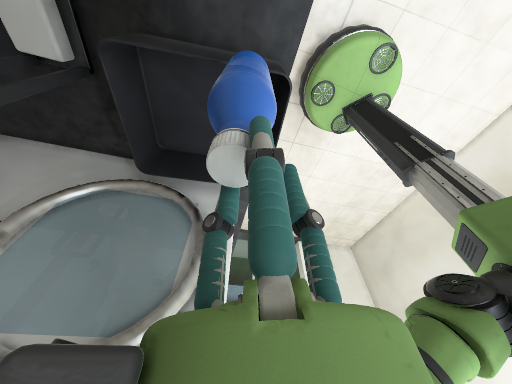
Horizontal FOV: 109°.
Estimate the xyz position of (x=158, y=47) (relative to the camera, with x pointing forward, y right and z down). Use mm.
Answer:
(322, -171, -253)

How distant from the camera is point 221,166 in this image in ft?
0.369

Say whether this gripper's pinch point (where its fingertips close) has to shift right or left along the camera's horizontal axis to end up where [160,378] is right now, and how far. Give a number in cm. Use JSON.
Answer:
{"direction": "left", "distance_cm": 2.1}

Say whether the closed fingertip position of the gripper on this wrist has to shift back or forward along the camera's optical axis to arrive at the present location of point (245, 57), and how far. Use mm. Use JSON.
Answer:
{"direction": "forward", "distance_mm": 85}

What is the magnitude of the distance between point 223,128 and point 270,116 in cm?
5.3

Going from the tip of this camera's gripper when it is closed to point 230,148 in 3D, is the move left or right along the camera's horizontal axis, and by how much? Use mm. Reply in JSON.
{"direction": "left", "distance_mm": 18}

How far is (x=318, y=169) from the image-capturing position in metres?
1.754

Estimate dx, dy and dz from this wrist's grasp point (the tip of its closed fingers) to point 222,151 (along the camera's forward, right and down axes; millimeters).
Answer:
(-25, -23, -6)

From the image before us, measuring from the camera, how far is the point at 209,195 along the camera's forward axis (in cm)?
59.7

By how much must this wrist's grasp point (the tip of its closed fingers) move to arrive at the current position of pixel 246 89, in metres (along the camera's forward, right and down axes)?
(0.017, -0.011, -0.065)

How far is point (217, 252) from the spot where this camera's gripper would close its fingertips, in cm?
6.3

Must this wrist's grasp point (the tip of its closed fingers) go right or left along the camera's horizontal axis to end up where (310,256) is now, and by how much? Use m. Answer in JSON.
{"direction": "right", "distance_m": 0.025}

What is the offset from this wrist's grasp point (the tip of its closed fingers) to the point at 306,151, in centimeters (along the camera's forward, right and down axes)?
(149.1, 44.2, -34.0)

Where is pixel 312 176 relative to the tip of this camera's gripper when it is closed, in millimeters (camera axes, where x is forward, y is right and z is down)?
(1682, 553, -135)

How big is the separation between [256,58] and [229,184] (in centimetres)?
19.3

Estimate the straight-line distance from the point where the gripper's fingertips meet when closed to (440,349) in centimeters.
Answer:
35.7

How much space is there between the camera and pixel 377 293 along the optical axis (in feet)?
7.054

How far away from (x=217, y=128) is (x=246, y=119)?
2.6 cm

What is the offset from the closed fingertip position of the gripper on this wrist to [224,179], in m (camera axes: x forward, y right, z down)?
(-0.010, -0.024, 0.009)

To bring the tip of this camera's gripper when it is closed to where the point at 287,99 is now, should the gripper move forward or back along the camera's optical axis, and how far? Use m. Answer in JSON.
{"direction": "forward", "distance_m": 0.251}
